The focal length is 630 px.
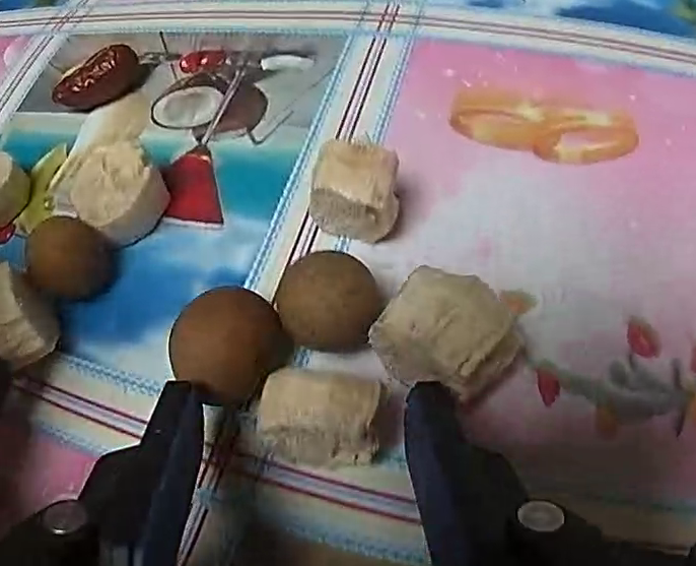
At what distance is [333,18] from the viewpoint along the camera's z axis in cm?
19.6

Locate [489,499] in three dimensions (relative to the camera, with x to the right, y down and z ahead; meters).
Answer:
(0.021, 0.031, 0.085)

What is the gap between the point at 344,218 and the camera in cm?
14.2

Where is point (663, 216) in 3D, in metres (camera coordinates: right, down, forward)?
(0.078, -0.015, 0.140)

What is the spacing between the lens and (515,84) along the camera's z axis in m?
0.168

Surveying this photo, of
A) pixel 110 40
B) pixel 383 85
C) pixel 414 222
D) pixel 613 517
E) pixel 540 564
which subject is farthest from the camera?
pixel 110 40

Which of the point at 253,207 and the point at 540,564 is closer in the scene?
the point at 540,564

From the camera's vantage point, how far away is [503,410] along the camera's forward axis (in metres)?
0.124

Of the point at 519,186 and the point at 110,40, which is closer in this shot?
the point at 519,186

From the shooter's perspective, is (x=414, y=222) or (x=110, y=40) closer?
(x=414, y=222)

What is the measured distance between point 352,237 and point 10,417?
0.316ft

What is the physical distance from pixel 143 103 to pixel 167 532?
14.5 centimetres

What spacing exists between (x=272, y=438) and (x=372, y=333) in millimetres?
28

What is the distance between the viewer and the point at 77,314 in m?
0.150

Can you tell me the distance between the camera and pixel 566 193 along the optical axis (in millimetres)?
148

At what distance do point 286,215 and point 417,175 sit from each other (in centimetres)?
3.5

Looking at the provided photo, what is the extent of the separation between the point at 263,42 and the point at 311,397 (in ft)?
0.433

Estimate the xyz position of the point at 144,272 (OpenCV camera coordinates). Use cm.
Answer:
(-5.2, -0.2, 15.4)

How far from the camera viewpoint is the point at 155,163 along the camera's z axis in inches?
6.85

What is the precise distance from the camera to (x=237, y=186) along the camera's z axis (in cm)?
16.4

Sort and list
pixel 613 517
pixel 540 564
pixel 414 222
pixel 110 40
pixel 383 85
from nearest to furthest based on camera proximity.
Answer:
pixel 540 564, pixel 613 517, pixel 414 222, pixel 383 85, pixel 110 40

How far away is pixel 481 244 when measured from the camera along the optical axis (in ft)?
0.473

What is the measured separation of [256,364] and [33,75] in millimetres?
164
